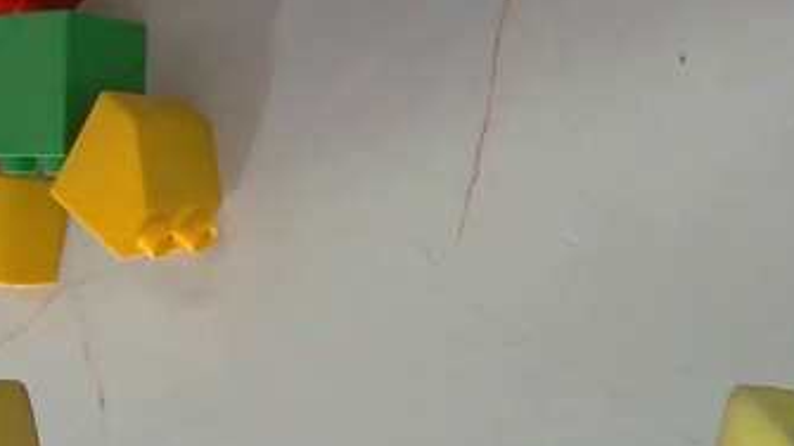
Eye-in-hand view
### To keep away from the green brick at 46,65, should the gripper head left or head right?
right

### Assess: does a 20 centimeters forward motion of the gripper take the fingertips past the green brick at 46,65?
Yes.

